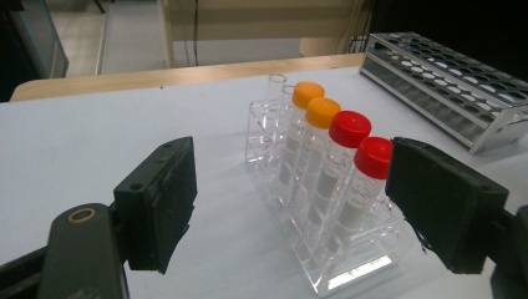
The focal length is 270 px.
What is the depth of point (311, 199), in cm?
17.4
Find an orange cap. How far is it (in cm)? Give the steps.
Pixel: (323, 109)
Endpoints: (312, 125), (329, 99)
Span in the image = √((329 - 312)² + (125 - 99)²) = 31 px
True span ≈ 2.0 cm
Depth = focal length × true span / span in the image = 270 × 2.0 / 31 = 17.4 cm
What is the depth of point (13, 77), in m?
1.071
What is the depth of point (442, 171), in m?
0.076
